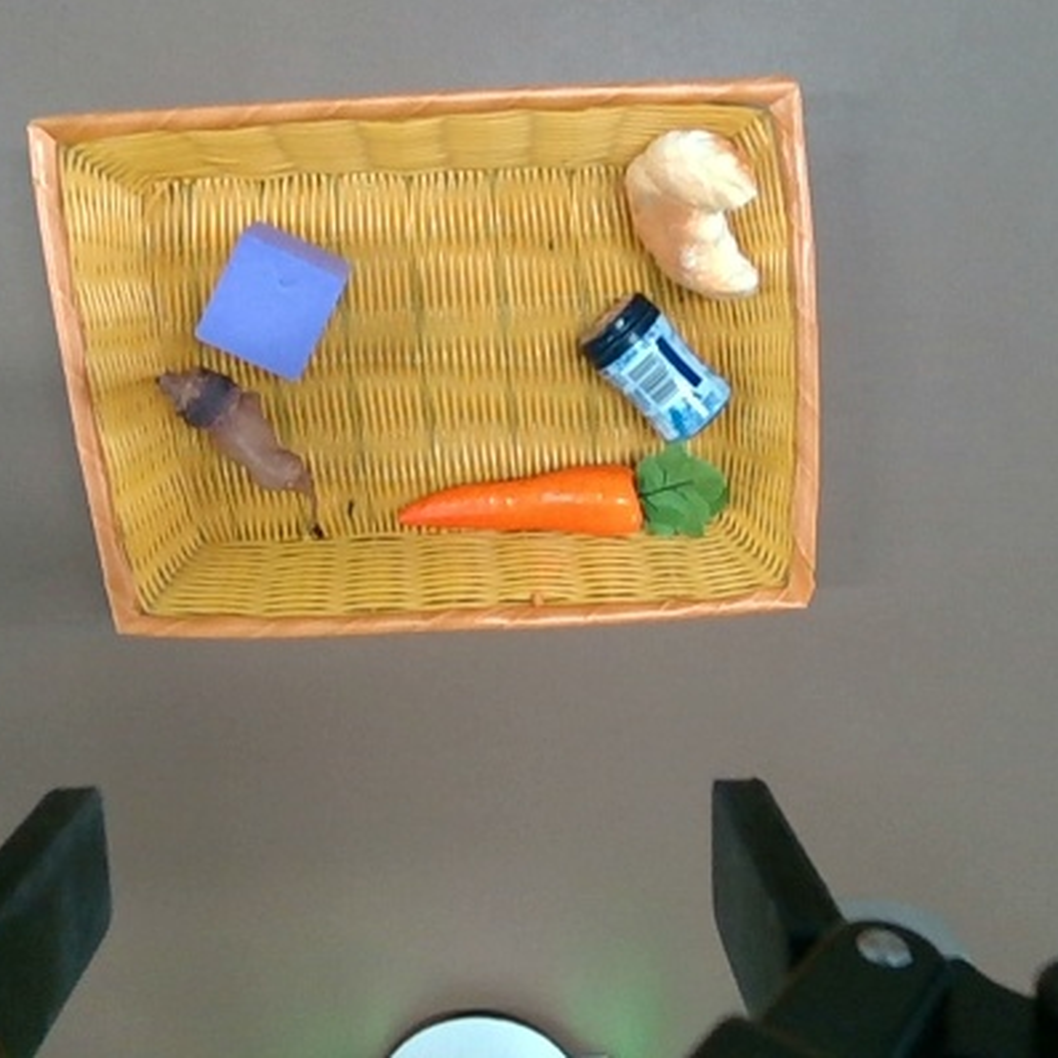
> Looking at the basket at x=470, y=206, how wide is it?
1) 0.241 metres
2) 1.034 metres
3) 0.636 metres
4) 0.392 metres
4
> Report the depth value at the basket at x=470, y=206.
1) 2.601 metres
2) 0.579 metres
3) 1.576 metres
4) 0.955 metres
2
